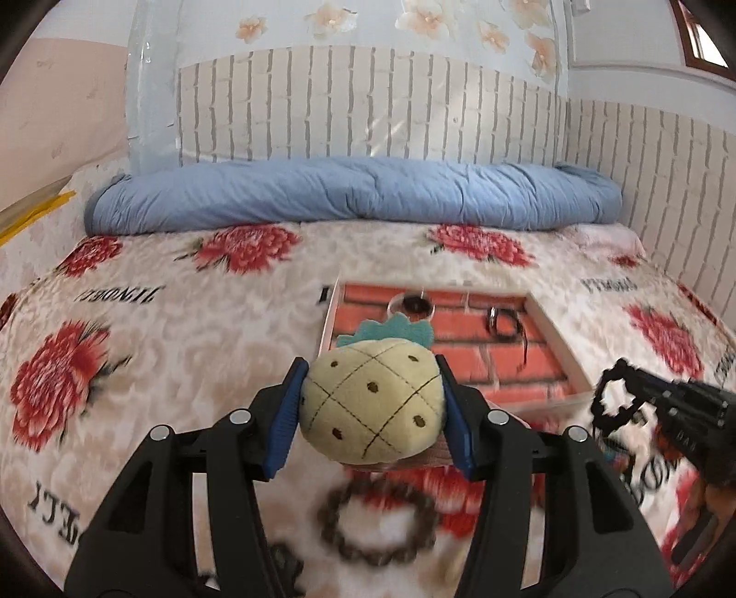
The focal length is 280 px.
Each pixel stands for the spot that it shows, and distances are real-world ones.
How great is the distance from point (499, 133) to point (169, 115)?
1476 mm

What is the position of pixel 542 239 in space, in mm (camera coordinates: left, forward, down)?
(-565, 786, -173)

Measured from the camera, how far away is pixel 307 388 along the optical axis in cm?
10.1

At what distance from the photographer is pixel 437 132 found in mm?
1050

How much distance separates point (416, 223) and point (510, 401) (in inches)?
23.43

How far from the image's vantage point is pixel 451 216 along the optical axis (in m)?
0.776

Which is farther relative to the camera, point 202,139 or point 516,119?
point 516,119

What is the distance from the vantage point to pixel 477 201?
30.30 inches

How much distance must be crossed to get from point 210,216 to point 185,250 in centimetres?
14.3

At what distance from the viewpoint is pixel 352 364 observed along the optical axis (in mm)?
101

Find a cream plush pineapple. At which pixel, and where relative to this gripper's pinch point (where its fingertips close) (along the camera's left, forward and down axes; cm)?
(368, 400), offset (0.0, -4.2, 0.0)

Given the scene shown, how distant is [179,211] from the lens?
655mm

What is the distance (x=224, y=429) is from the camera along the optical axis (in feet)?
0.214

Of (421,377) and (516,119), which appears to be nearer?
(421,377)

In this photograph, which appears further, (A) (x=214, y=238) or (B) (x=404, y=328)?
(A) (x=214, y=238)

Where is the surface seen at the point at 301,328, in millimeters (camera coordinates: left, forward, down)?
(91, 380, 49)

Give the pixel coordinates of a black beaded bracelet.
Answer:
(614, 400)

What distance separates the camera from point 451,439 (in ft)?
0.265

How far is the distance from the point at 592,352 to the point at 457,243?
1.396 feet
